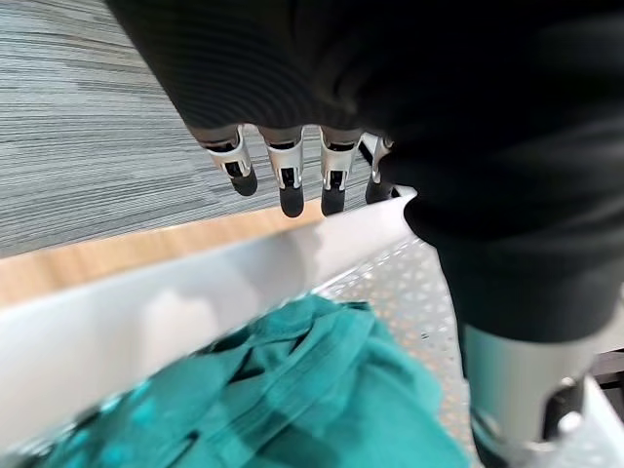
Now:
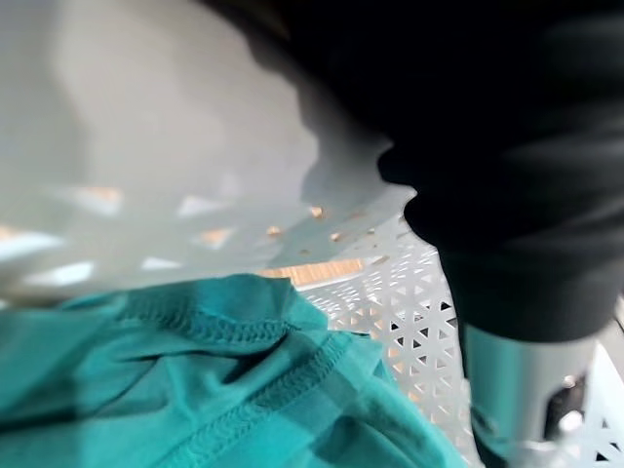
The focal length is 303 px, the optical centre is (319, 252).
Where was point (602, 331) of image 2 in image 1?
on the gripper
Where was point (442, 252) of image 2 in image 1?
on the gripper
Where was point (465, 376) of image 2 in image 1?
on the gripper
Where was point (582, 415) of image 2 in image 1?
on the gripper
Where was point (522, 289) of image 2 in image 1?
on the gripper
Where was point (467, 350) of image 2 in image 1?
on the gripper
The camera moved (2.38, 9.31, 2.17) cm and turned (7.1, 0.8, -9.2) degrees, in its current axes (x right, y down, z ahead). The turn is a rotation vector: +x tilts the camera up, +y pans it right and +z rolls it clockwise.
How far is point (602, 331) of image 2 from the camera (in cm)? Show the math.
Same point in image 1: it moves with the camera, so can't triangulate
Estimated depth ~ 6.0 cm
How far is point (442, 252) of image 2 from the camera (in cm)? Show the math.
Same point in image 1: it moves with the camera, so can't triangulate
Estimated depth ~ 6.8 cm
